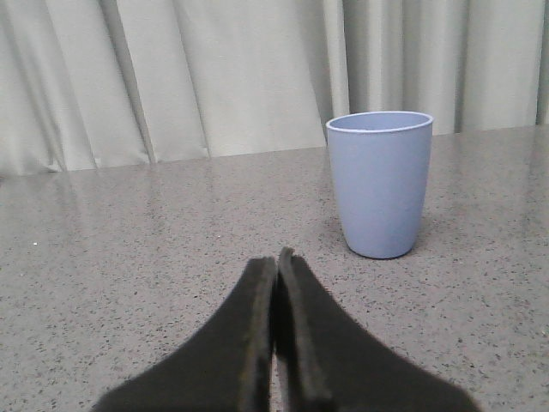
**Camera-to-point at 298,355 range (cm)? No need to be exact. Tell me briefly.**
7 cm or so.

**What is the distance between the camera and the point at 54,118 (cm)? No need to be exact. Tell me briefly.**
67 cm or so.

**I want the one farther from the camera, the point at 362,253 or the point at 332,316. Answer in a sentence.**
The point at 362,253 is farther.

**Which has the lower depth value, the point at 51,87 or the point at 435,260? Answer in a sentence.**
The point at 435,260 is in front.

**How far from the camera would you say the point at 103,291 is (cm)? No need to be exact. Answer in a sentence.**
The camera is 32 cm from the point at 103,291.

